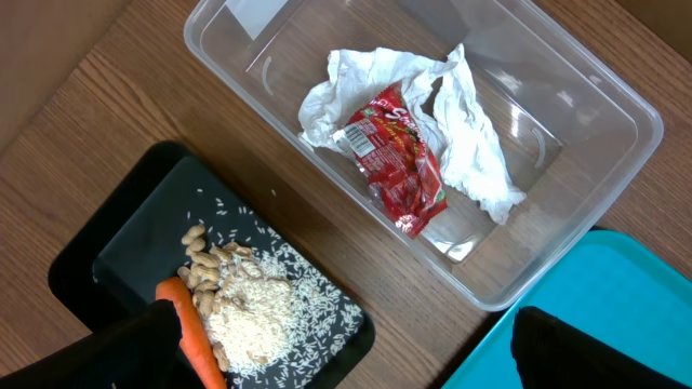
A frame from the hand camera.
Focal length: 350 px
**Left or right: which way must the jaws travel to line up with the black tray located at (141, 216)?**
left

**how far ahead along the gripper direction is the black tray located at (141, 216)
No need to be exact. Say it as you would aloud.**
twenty-four centimetres

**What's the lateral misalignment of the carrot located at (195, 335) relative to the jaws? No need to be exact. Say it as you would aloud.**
fifteen centimetres to the left

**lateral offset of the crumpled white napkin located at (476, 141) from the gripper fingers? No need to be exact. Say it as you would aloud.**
twelve centimetres to the right

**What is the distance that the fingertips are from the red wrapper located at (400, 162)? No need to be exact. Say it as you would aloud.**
twenty-three centimetres

